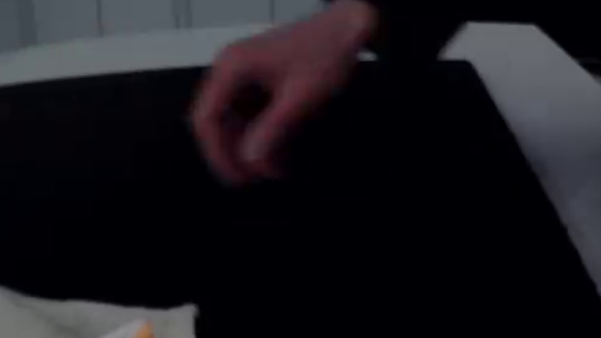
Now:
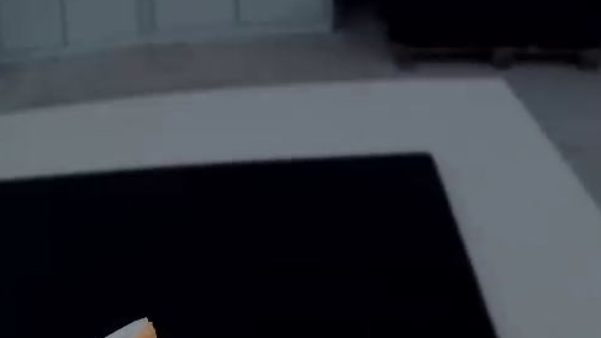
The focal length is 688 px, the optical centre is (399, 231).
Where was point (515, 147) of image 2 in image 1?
[548, 70]
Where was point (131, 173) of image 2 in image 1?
[184, 70]
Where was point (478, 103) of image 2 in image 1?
[512, 42]
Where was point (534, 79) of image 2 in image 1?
hidden
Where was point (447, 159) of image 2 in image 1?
[485, 73]
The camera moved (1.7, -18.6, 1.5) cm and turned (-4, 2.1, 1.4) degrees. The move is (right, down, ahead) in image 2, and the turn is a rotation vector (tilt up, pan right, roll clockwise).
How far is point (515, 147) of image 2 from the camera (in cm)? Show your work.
Same point in image 1: (548, 70)
Lens distortion: too large to triangulate
Depth by eye ≈ 90.5 cm
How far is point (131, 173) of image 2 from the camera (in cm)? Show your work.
Same point in image 1: (184, 70)
Lens distortion: too large to triangulate
Depth by eye ≈ 78.3 cm
